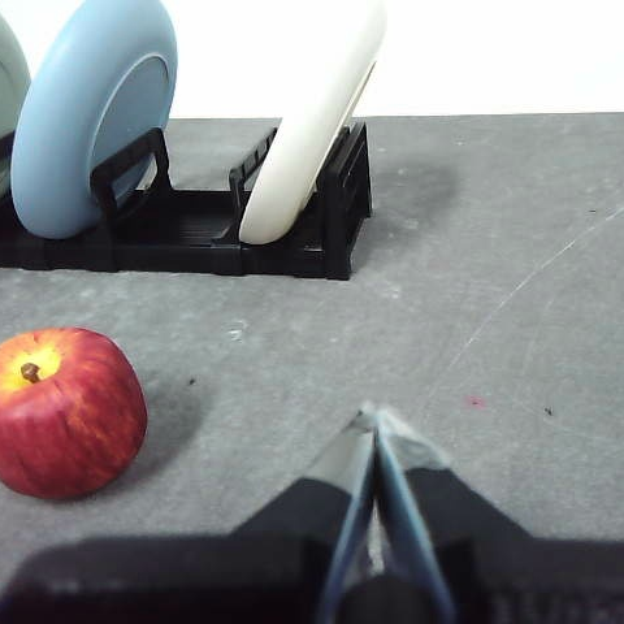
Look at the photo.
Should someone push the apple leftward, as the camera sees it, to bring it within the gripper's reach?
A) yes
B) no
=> B
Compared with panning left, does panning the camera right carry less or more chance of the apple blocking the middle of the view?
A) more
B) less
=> B
